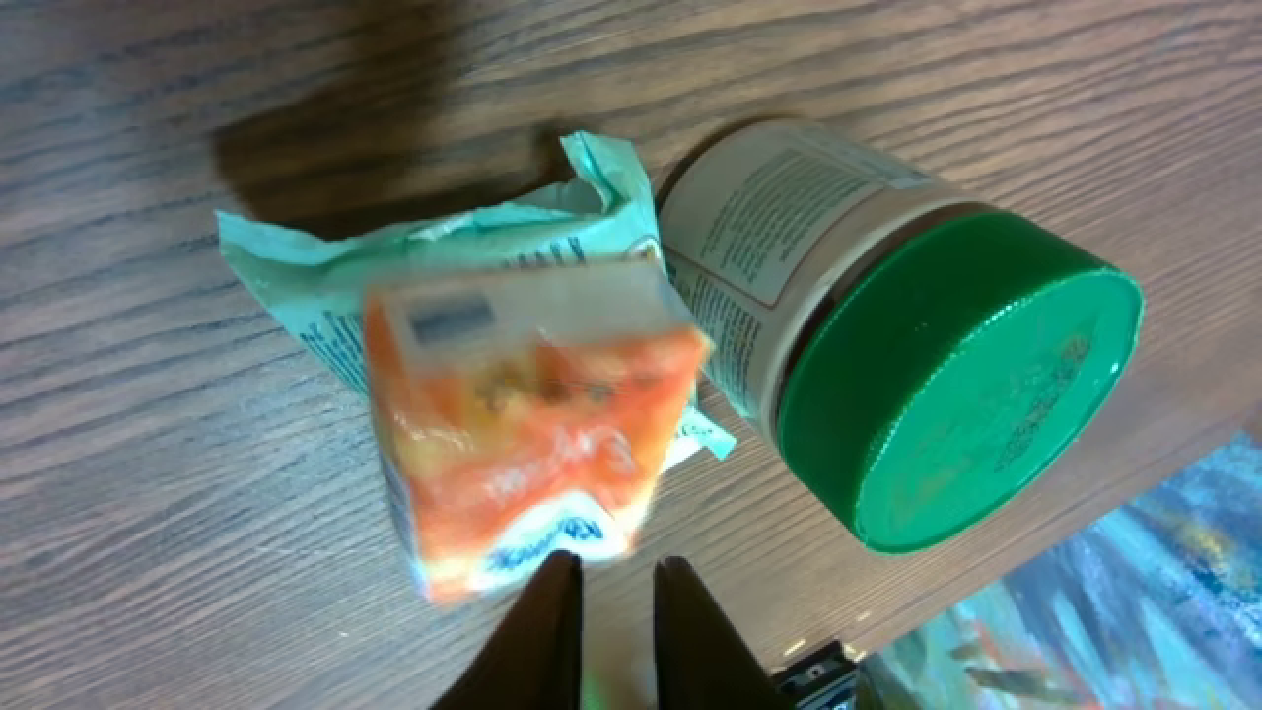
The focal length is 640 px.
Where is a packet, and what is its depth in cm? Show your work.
Position in the image: (533, 391)
Opposite edges: (382, 446), (684, 412)
Apparent span = sqrt((684 - 382)^2 + (446 - 412)^2) = 304 px
Actual span ≈ 5.3 cm
Depth = focal length * actual span / apparent span = 640 * 5.3 / 304 = 11.2 cm
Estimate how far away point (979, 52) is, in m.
0.176
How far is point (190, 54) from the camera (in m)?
0.104
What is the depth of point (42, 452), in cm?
12.9
